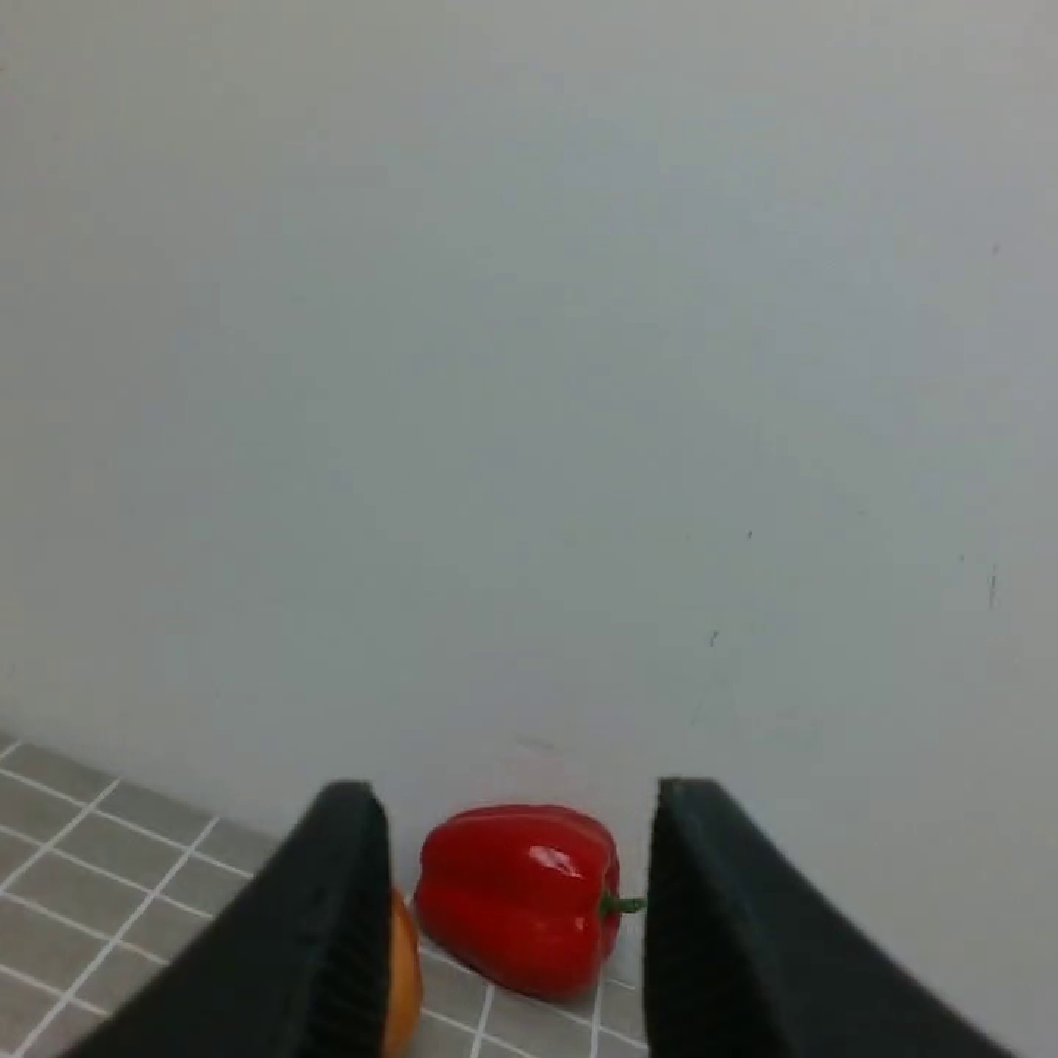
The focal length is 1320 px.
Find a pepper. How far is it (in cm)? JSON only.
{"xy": [515, 895], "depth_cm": 52.3}
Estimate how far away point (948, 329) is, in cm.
50.3
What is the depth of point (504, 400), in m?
0.52
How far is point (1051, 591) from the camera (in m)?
0.53
